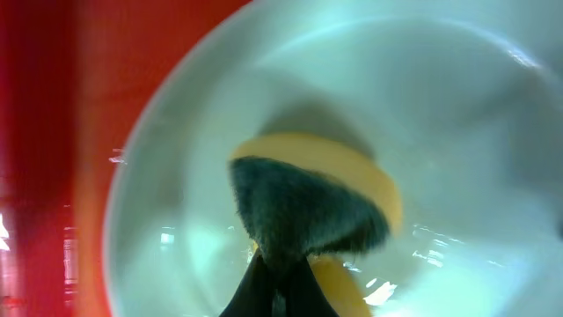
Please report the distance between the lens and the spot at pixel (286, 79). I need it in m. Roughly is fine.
0.10
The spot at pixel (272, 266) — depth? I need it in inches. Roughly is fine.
3
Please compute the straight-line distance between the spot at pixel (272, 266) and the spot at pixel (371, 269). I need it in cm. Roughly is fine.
6
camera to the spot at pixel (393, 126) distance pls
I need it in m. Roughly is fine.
0.11
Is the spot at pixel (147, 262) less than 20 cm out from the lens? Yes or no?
Yes.
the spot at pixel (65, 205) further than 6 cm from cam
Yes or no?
Yes.
